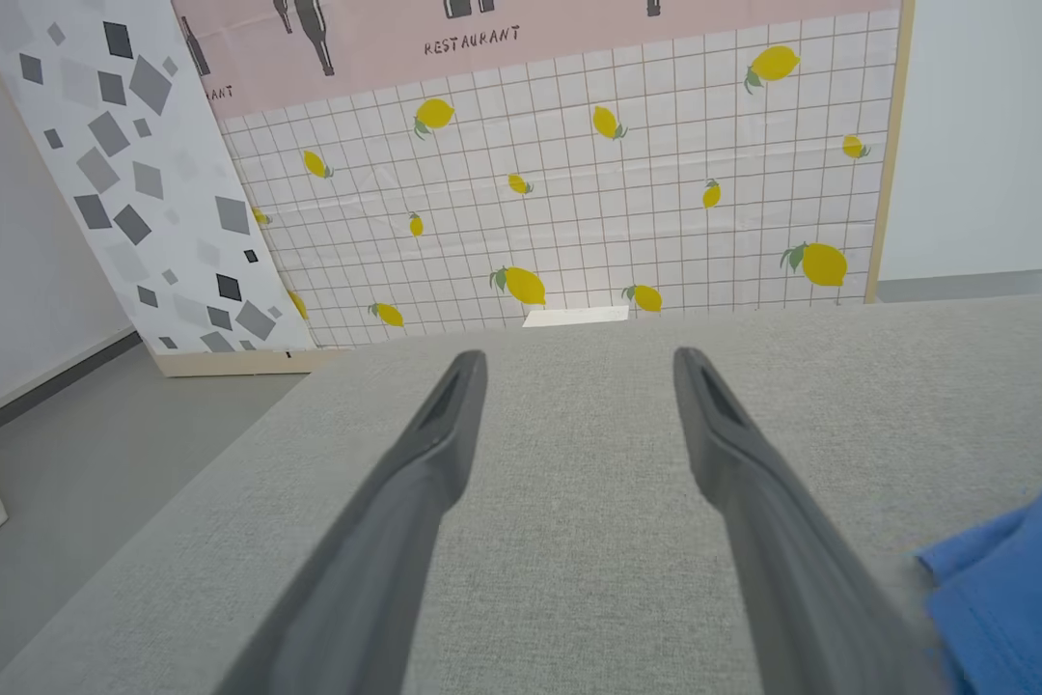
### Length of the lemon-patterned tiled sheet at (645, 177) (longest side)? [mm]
1240mm

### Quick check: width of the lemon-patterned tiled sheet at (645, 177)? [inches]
18.2in

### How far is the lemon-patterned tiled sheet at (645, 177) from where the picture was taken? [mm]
861mm

